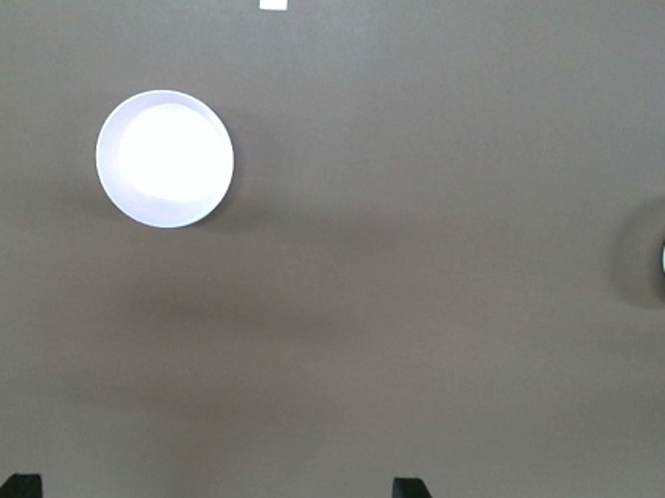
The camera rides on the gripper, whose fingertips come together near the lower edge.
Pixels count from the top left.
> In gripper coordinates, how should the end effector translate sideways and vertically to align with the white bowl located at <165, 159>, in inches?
Shift 3 inches to the left and 5 inches up.
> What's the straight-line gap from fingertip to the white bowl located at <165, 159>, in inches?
It's 17 inches.
